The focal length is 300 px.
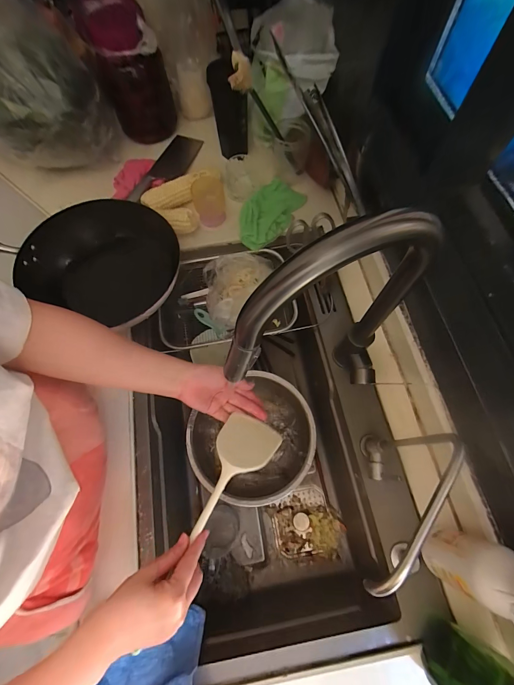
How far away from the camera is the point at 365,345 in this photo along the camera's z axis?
49.0 centimetres

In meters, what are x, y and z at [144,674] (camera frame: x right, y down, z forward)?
(-0.147, 0.432, 0.400)

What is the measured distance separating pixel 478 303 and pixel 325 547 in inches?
22.16

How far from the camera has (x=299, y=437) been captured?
0.706m

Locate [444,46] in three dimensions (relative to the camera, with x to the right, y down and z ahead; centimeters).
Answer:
(25.9, -40.8, 41.8)

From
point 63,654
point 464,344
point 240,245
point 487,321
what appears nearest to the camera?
point 63,654

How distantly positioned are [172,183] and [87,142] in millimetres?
202

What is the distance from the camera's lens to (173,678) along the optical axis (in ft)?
1.313

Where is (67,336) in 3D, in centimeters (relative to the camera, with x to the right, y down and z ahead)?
(-24.5, -0.9, 39.5)

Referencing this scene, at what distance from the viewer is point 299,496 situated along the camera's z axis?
69.5 cm

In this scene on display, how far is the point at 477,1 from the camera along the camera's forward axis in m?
0.389

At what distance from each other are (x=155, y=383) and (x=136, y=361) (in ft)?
0.140

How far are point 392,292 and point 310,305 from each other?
0.300m

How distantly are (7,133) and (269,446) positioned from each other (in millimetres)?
826

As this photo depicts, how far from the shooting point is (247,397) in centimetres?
52.8

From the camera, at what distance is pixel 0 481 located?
25.9 centimetres

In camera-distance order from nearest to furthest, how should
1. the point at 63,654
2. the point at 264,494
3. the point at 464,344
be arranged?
the point at 63,654, the point at 464,344, the point at 264,494

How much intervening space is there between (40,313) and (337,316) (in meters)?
0.502

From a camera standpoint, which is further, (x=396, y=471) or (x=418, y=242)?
(x=396, y=471)

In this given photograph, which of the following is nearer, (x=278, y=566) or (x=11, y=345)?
(x=11, y=345)

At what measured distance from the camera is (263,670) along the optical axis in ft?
1.402

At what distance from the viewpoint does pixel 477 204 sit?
14.89 inches

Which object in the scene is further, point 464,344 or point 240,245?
point 240,245
